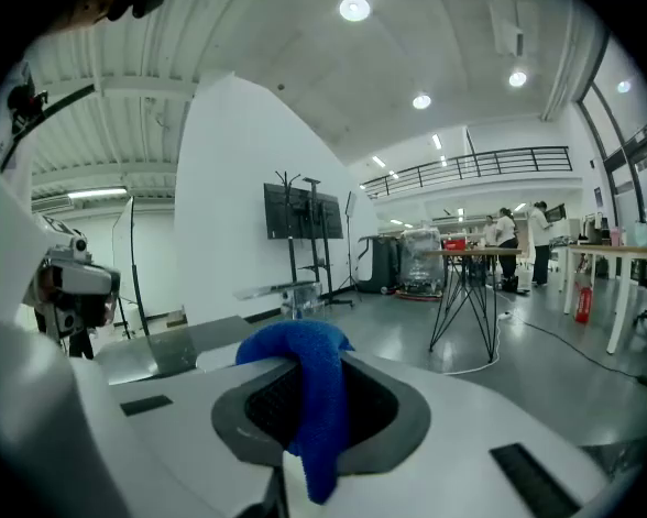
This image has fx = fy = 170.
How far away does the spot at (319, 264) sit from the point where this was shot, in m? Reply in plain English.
From the viewpoint of this photo, the spot at (319, 264) is 2.159 meters away.

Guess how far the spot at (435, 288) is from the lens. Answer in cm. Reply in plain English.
From where the picture was taken, the spot at (435, 288) is about 214.7 centimeters away.

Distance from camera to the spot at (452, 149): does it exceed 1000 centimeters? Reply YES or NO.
NO

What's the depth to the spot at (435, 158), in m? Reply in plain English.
The range from the camera to the spot at (435, 158) is 6.104 meters.

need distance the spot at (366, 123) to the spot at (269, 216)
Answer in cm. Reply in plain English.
The Euclidean distance from the spot at (366, 123) to the spot at (269, 216) measures 555.0 centimeters.

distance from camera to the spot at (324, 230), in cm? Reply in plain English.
Looking through the camera, the spot at (324, 230) is about 217.4 centimeters away.

